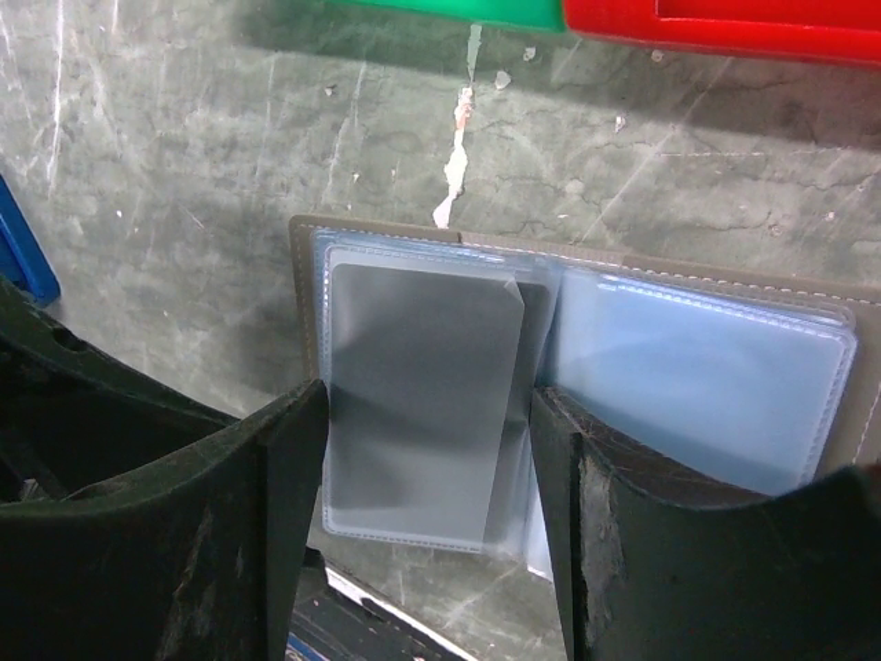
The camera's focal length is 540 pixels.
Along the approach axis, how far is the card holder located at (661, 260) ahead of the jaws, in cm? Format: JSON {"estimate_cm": 1.1}
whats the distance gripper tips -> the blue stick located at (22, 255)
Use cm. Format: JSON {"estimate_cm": 23.4}
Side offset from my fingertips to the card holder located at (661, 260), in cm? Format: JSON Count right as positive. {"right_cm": 5.3}
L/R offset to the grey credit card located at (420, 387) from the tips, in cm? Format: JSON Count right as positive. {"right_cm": -0.5}
